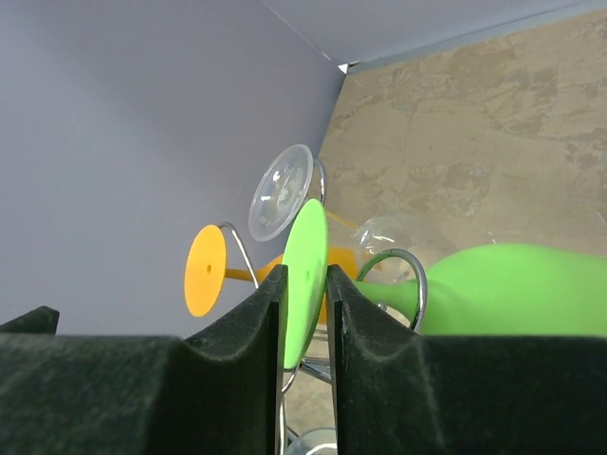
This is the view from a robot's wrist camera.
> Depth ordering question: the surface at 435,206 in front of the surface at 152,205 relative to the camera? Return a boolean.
true
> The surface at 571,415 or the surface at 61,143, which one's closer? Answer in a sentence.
The surface at 571,415 is the nearer one.
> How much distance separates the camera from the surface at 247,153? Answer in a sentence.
I'd say 0.759 m.
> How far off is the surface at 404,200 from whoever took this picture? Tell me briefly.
Roughly 0.604 m from the viewpoint.
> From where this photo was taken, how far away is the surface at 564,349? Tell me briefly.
Somewhere near 0.034 m.
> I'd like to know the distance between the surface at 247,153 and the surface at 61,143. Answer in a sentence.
That's roughly 0.320 m.
